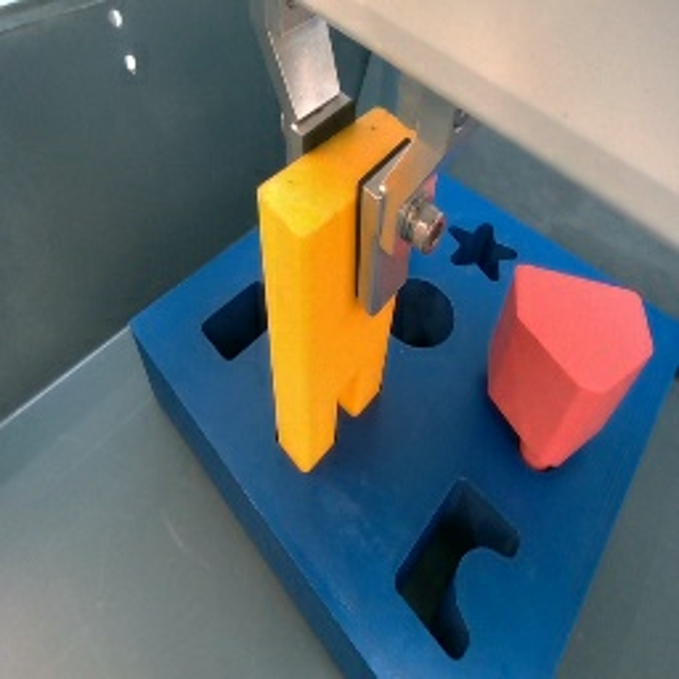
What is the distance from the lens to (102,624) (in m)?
0.20

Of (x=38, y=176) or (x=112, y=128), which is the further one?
(x=112, y=128)

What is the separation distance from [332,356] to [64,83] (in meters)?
0.21

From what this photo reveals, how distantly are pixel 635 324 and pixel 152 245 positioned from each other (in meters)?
0.29

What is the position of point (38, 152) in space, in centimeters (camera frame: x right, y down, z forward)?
(-17.1, -8.2, 23.9)

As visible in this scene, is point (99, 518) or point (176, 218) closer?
point (99, 518)

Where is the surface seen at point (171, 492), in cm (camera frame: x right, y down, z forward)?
(-9.1, 6.5, 23.3)

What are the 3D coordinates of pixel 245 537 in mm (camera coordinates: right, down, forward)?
(-46, 80, 221)

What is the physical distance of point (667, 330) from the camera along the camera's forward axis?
0.24 metres

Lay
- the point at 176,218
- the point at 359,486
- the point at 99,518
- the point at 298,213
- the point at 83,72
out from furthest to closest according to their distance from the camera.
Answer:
the point at 176,218 → the point at 83,72 → the point at 99,518 → the point at 359,486 → the point at 298,213

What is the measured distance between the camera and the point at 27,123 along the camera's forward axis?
23.2cm

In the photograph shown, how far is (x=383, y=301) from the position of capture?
14.3 centimetres

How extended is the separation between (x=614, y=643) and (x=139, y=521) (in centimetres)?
24.5

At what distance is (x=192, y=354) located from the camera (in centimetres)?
22.1

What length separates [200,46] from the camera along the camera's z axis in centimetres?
29.0

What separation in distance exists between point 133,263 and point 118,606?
0.17 m

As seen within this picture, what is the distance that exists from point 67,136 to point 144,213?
0.06 meters

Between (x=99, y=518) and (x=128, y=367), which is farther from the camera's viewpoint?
(x=128, y=367)

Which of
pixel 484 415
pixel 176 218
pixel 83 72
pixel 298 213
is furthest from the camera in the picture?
pixel 176 218

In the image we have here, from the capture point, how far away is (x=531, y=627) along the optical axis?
0.509 feet

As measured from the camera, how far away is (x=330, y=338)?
0.483ft

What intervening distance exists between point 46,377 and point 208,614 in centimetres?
16.5

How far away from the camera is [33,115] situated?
0.765ft
